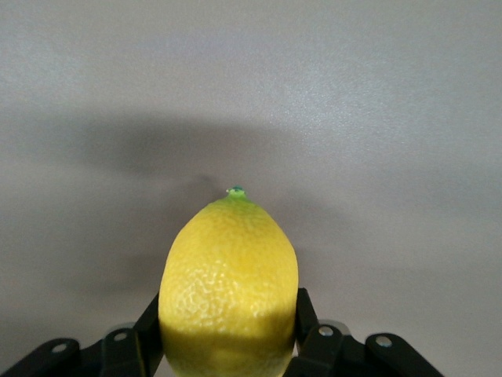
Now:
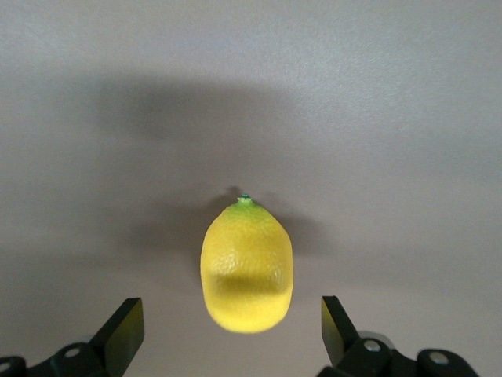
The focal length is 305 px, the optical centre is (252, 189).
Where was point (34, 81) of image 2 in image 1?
[14, 46]
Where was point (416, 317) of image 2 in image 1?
[446, 323]
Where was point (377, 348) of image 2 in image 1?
on the gripper
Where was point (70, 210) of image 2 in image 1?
[48, 196]
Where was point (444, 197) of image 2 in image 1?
[471, 179]
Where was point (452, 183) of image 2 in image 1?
[480, 162]
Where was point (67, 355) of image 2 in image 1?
on the gripper
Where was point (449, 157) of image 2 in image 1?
[476, 133]
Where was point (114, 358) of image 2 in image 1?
on the gripper
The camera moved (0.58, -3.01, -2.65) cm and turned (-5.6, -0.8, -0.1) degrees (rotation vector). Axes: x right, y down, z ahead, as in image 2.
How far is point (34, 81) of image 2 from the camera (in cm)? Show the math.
Same point in image 1: (14, 46)
Lens distortion: small
Corrected for the turn = (14, 46) rotated by (5.6, 0.8, 0.1) degrees = (9, 9)
Parallax in y = 9 − 81 = -72 px
Pixels from centre = 9 − 189 = -180 px
Depth = (focal length × move down − pixels from centre × move ahead) ÷ parallax = (305 × (-3.01) − (-180) × (-2.65)) ÷ (-72) = (-918.05 − 477) ÷ (-72) = -1395.05 ÷ (-72) = 19.4 cm
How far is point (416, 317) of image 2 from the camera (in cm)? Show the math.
Same point in image 1: (446, 323)
Lens distortion: small
Corrected for the turn = (446, 323) rotated by (5.6, 0.8, 0.1) degrees = (444, 290)
Parallax in x = 444 − 416 = 28 px
Pixels from centre = 444 − 252 = 192 px
Depth = (focal length × move right − pixels from centre × move ahead) ÷ parallax = (305 × 0.58 − 192 × (-2.65)) ÷ 28 = (176.9 − (-508.8)) ÷ 28 = 685.7 ÷ 28 = 24.5 cm
